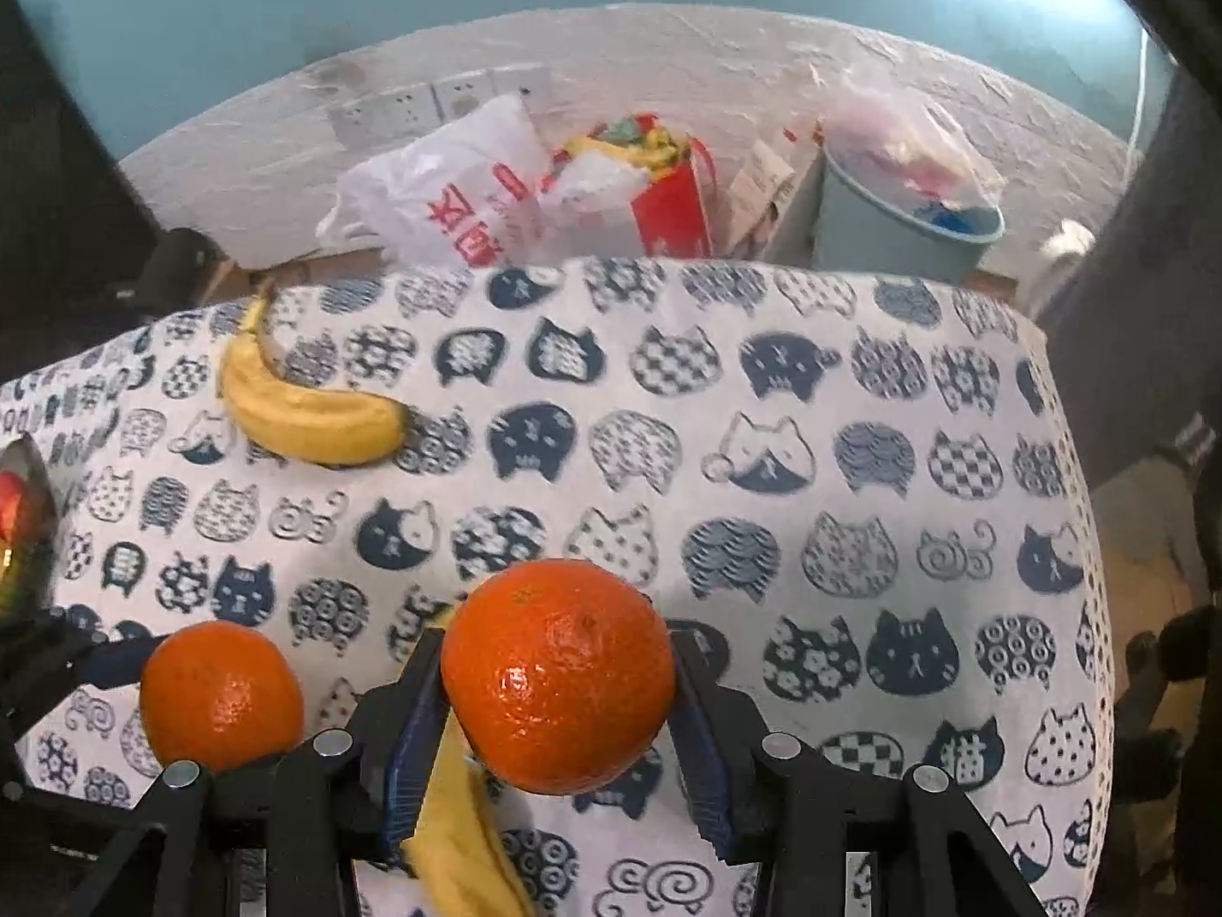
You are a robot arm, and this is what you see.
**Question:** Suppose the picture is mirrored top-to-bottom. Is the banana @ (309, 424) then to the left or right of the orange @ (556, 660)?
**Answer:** Left.

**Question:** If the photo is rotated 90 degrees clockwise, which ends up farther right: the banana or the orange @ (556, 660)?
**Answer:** The banana.

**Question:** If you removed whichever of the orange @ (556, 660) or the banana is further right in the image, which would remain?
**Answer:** The banana.

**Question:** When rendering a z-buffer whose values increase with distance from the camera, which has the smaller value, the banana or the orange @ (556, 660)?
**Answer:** The orange.

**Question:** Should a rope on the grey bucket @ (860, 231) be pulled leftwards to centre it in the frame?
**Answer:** Yes.

